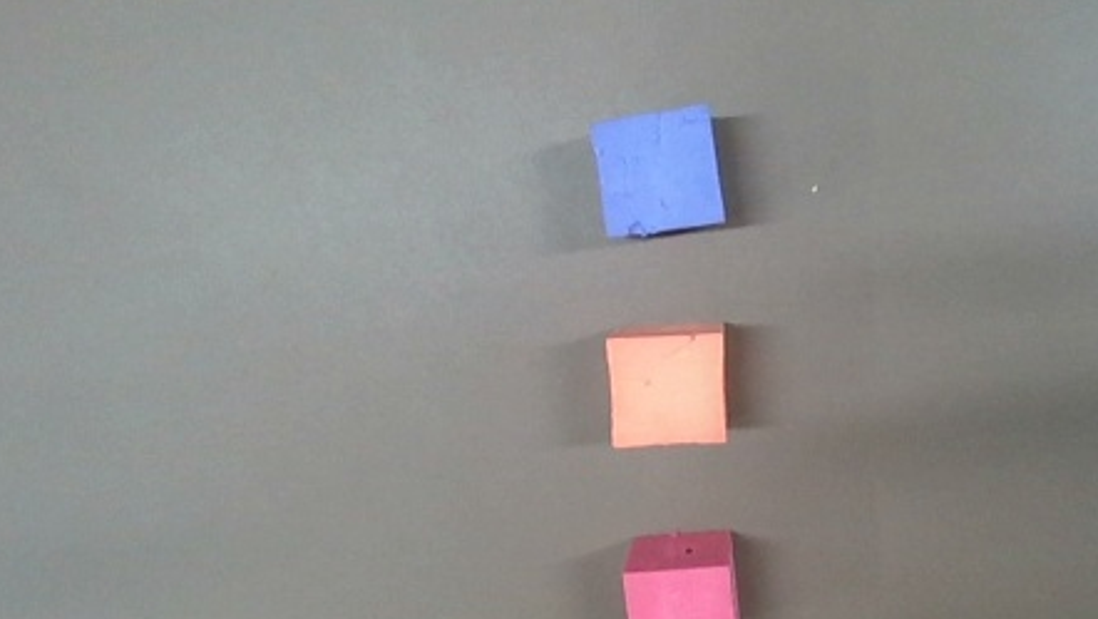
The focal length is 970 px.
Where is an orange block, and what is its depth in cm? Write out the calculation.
Pixel: (669, 386)
Opposite edges: (665, 328), (672, 445)
Apparent span = √((672 − 665)² + (445 − 328)²) = 117 px
True span ≈ 6.3 cm
Distance = focal length × true span ÷ apparent span = 970 × 6.3 ÷ 117 = 52.2 cm
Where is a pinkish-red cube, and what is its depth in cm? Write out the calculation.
Pixel: (684, 600)
Opposite edges: (623, 605), (740, 597)
Apparent span = √((740 − 623)² + (605 − 597)²) = 117 px
True span ≈ 6.5 cm
Distance = focal length × true span ÷ apparent span = 970 × 6.5 ÷ 117 = 53.9 cm
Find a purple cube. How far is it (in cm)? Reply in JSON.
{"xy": [662, 172], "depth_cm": 48.9}
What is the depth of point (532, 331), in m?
0.57
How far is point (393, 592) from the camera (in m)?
0.61
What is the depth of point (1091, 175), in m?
0.53
